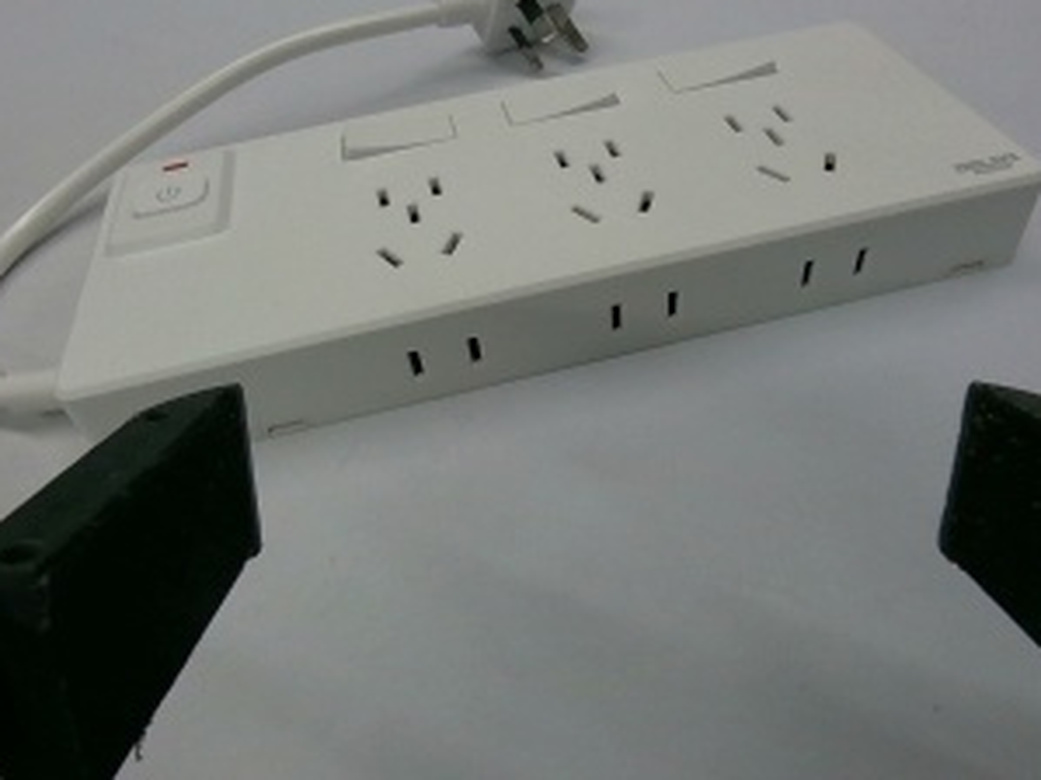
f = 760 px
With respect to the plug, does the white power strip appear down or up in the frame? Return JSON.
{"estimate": "down"}
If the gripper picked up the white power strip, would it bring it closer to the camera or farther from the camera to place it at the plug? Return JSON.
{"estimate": "farther"}
